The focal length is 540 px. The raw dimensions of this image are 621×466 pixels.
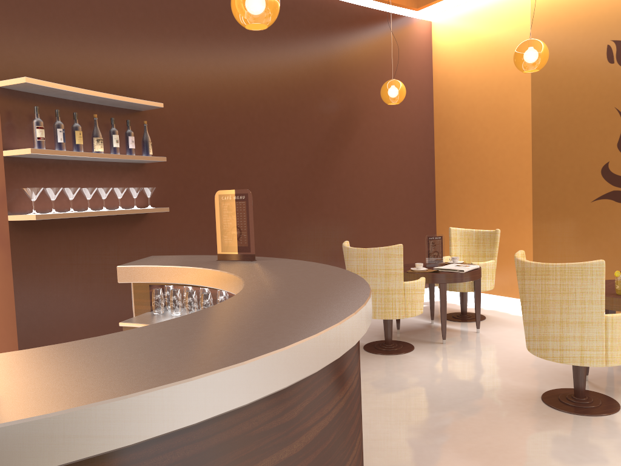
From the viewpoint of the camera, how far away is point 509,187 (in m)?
6.60

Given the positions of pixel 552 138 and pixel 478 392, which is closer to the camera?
pixel 478 392

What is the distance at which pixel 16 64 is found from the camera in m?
3.60

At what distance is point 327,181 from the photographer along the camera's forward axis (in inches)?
254

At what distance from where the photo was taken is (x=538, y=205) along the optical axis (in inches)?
248

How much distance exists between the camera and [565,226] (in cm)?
605

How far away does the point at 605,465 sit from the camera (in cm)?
281

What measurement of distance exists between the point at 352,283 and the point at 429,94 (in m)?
5.88

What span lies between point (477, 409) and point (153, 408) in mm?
3027

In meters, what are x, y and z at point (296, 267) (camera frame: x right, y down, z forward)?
(-0.07, 0.18, 2.75)

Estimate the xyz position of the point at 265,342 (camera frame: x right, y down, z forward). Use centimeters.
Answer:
(-11, 27, 135)

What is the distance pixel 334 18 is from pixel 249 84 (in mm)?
1596

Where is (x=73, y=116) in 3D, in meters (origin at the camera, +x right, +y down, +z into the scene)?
(-1.71, -0.84, 3.88)

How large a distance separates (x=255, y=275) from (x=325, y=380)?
104cm

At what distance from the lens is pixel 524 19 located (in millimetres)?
6279

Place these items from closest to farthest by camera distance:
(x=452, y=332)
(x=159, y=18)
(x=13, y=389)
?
1. (x=13, y=389)
2. (x=159, y=18)
3. (x=452, y=332)

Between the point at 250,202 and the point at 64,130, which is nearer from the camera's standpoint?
the point at 250,202

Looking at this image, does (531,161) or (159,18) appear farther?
(531,161)

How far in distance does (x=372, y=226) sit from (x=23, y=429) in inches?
243

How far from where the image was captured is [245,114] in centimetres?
560

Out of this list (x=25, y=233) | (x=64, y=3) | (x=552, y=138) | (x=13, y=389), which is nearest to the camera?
(x=13, y=389)

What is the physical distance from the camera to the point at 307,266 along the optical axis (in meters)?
2.76

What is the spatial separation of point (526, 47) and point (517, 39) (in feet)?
6.12
